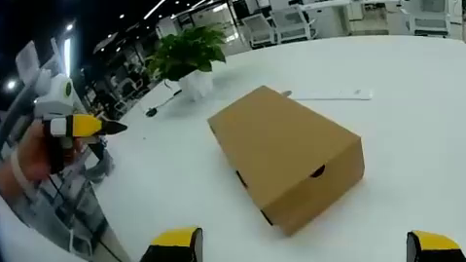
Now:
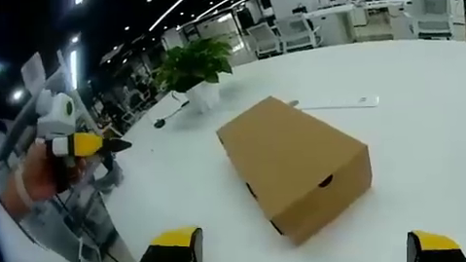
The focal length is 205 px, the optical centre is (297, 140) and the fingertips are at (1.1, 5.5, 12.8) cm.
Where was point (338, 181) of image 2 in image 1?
[330, 172]
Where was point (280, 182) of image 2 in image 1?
[272, 171]
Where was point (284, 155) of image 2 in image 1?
[276, 144]
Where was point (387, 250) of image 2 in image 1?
[381, 244]
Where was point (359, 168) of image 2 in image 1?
[352, 159]
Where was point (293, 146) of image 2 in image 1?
[285, 135]
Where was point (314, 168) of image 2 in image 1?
[307, 158]
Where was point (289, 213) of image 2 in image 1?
[280, 203]
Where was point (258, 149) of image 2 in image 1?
[250, 137]
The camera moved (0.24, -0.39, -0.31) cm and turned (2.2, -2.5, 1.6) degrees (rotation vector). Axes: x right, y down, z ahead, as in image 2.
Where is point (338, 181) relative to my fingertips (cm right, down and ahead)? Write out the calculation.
Same point in image 1: (330, 172)
Lens distortion: small
With the camera's turn undone = (330, 172) rotated by (-2.2, 2.5, -1.6) degrees = (341, 179)
Disparity in x = 341 − 338 = 3 px, too small to triangulate
Estimated depth ≈ 25.2 cm
Right of the camera = (x − centre x) × depth ÷ focal length = (338 − 297) × 25.2 ÷ 205 = 5.0 cm
Down from the camera = (y − centre y) × depth ÷ focal length = (181 − 140) × 25.2 ÷ 205 = 5.0 cm
From the fingertips = (right, down, depth) − fingertips = (5.0, 5.0, 25.2) − (1.1, 5.5, 12.8) = (3.9, -0.5, 12.4) cm
Between the fingers? no
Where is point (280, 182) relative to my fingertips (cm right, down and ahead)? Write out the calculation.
Same point in image 1: (272, 171)
Lens distortion: small
With the camera's turn undone = (272, 171) rotated by (-2.2, 2.5, -1.6) degrees = (282, 180)
Disparity in x = 282 − 280 = 2 px, too small to triangulate
Estimated depth ≈ 25.7 cm
Right of the camera = (x − centre x) × depth ÷ focal length = (280 − 297) × 25.7 ÷ 205 = -2.1 cm
Down from the camera = (y − centre y) × depth ÷ focal length = (182 − 140) × 25.7 ÷ 205 = 5.3 cm
From the fingertips = (right, down, depth) − fingertips = (-2.1, 5.3, 25.7) − (1.1, 5.5, 12.8) = (-3.2, -0.2, 12.9) cm
Between the fingers? no
